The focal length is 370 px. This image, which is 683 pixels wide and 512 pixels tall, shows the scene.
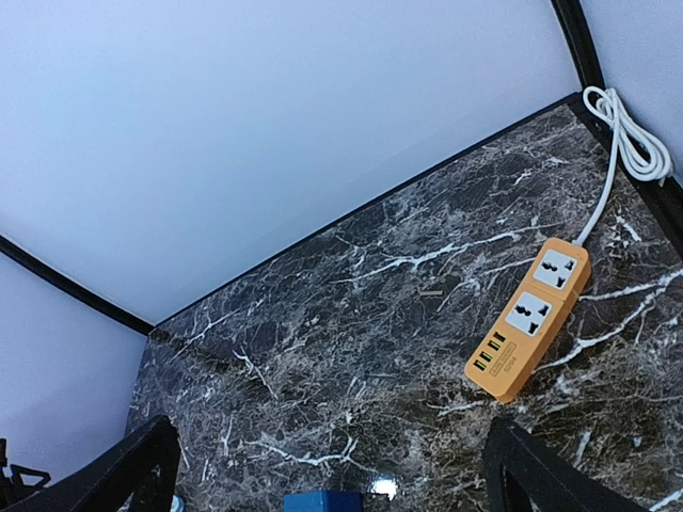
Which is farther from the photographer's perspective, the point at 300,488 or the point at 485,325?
the point at 300,488

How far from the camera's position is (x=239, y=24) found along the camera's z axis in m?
0.395

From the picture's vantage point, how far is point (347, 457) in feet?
1.208

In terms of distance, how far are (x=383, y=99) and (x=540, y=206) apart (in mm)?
255

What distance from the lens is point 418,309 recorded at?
0.417m

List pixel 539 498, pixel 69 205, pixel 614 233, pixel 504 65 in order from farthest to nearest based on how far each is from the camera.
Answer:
pixel 69 205 → pixel 504 65 → pixel 614 233 → pixel 539 498

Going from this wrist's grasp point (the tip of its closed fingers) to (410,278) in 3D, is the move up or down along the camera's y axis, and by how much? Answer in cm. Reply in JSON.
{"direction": "up", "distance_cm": 2.4}

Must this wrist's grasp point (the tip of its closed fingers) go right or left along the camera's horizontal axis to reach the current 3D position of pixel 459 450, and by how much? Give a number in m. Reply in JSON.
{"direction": "right", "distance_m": 0.119}

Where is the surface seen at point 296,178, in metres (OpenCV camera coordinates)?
(-0.057, -0.127, 0.584)

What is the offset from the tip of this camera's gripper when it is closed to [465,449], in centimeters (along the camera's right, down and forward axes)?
(12.4, 12.7, 19.9)

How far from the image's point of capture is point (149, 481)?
0.077 metres

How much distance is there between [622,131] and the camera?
321 mm

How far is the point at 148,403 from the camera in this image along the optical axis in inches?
29.34

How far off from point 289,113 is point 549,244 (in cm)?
38.1

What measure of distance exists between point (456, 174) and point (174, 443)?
485 mm

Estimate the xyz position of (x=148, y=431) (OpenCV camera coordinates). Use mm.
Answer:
(-47, 45, 79)

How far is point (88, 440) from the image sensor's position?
717 millimetres

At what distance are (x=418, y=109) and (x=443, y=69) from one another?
2.74 inches

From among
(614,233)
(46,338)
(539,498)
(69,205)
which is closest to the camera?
(539,498)

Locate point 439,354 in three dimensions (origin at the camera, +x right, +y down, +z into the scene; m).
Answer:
(0.114, 0.104, 0.368)

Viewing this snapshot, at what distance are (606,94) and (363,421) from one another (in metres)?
0.507

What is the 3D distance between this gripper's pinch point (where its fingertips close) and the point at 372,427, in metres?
0.311

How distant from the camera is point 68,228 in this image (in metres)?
0.692

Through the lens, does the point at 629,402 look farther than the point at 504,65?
No

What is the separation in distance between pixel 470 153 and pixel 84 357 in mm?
1018

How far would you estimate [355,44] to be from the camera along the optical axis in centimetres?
41.6

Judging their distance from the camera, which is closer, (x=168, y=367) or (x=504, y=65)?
(x=504, y=65)
